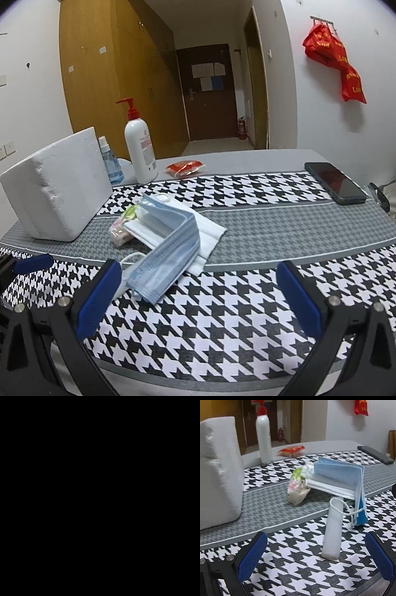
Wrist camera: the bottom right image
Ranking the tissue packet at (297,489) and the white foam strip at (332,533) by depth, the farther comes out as the tissue packet.
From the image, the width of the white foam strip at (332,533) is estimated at 22 millimetres.
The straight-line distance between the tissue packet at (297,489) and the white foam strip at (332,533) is 88 millimetres.
